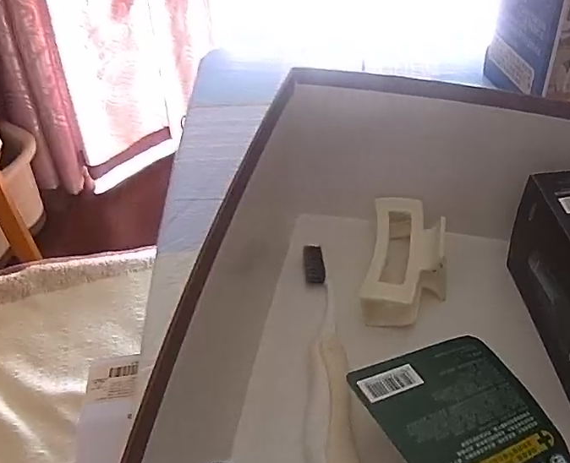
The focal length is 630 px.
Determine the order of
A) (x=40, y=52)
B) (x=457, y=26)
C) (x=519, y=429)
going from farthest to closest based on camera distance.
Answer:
1. (x=40, y=52)
2. (x=457, y=26)
3. (x=519, y=429)

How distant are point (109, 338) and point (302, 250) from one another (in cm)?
40.2

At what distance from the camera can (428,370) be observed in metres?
0.312

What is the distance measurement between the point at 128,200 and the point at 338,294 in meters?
1.395

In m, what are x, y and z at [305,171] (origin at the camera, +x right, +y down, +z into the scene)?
(0.013, -0.040, 0.419)

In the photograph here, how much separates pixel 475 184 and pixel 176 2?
1.260 meters

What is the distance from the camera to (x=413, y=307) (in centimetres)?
36.4

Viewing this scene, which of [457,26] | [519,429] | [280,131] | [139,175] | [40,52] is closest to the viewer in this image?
[519,429]

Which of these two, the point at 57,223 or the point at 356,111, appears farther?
the point at 57,223

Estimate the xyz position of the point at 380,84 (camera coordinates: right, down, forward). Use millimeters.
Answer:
(55, -88, 369)

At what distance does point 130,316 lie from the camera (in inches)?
29.83

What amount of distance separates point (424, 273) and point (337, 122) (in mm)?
108

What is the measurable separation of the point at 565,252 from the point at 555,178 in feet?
0.172

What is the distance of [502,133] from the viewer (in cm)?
36.2

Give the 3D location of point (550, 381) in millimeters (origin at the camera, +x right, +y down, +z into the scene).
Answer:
(154, 86, 339)

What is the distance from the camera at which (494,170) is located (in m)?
0.381

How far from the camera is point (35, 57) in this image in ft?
4.647

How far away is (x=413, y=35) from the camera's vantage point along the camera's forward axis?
0.642 m

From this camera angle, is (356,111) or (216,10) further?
(216,10)

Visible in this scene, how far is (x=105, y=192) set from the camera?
173.3 centimetres

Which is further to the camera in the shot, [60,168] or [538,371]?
[60,168]

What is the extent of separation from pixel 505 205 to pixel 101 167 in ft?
4.899

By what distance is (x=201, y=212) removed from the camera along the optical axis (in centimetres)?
46.2
